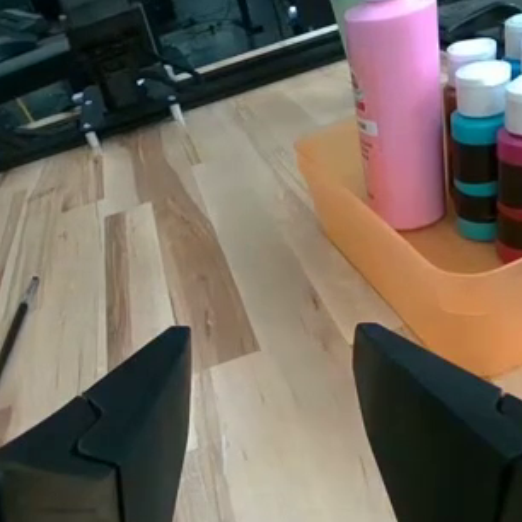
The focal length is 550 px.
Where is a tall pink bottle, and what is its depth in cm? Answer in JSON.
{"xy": [394, 21], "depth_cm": 28.6}
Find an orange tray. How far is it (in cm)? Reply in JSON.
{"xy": [493, 314], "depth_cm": 22.4}
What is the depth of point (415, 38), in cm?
29.2
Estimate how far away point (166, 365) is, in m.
0.083
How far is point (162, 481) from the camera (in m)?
0.080
